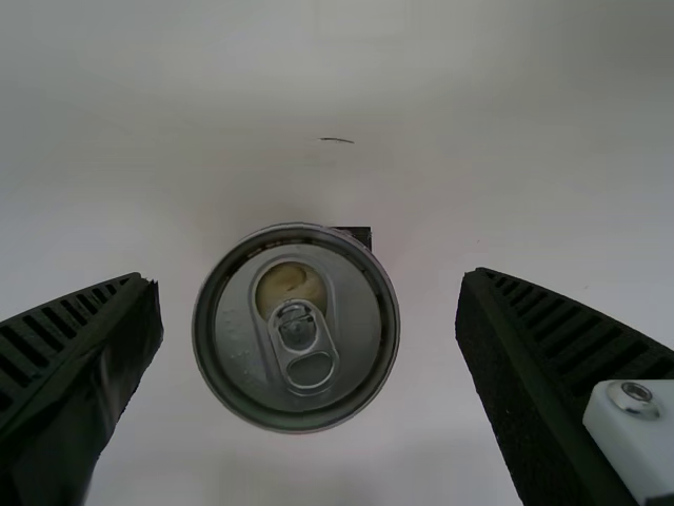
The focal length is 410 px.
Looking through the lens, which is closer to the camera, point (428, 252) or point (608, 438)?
point (608, 438)

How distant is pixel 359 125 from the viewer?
0.868 feet

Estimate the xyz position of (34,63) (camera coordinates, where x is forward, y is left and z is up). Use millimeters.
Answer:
(263, 196, 118)

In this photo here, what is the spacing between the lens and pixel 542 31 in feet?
0.89

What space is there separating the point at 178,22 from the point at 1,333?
0.25 m

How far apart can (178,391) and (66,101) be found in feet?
0.65

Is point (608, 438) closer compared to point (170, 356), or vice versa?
point (608, 438)

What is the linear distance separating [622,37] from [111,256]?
363 mm

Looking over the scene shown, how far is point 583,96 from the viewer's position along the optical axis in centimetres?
26.8

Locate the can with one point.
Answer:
(298,348)

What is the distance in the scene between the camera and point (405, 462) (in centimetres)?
25.5

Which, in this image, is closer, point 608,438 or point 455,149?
point 608,438

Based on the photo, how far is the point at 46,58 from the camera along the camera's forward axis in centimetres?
26.3

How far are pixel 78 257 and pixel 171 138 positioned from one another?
0.10m

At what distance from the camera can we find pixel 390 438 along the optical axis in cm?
25.5

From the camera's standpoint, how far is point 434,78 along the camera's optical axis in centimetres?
26.7

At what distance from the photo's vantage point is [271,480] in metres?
0.25

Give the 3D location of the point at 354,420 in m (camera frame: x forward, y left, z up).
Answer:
(0.255, -0.011, -0.108)
